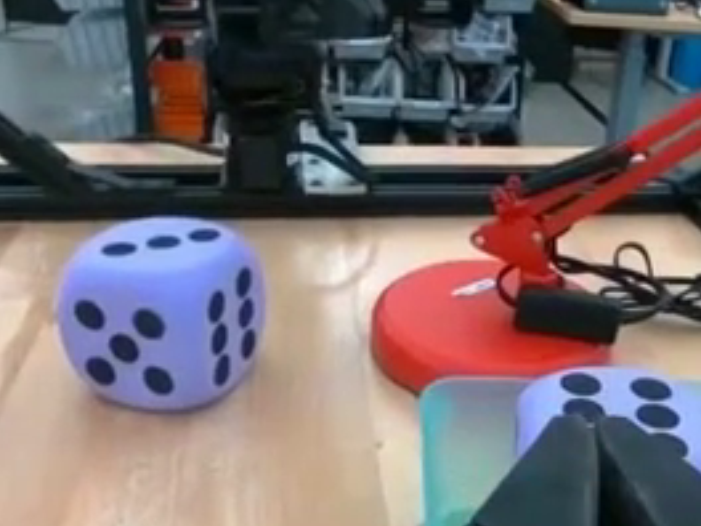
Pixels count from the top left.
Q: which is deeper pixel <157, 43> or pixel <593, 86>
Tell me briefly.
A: Pixel <593, 86> is farther.
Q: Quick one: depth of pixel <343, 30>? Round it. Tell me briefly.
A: I'd estimate 42 cm.
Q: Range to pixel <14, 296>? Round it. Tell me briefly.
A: It's about 59 cm away.
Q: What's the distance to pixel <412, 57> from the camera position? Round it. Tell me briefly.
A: Estimated at 231 cm.
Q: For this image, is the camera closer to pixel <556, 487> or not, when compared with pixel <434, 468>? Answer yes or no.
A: yes
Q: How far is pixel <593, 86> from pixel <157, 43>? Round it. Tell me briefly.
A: The distance is about 200 cm.
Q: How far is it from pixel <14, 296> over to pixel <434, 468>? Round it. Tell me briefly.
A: Roughly 34 cm in a straight line.
